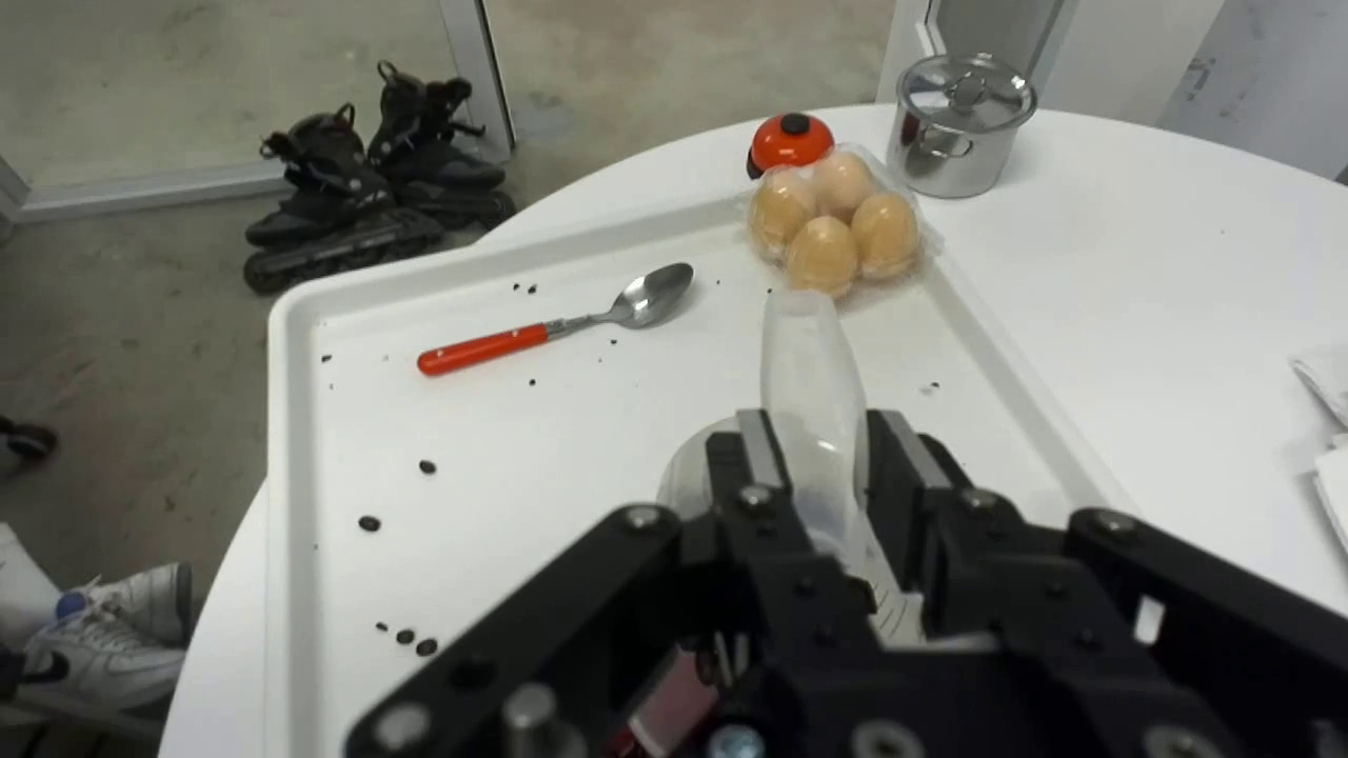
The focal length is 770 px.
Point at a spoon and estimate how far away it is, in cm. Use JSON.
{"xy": [483, 348], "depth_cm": 50.3}
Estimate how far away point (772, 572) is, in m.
0.102
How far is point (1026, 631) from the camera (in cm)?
9.2
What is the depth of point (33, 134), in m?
1.825
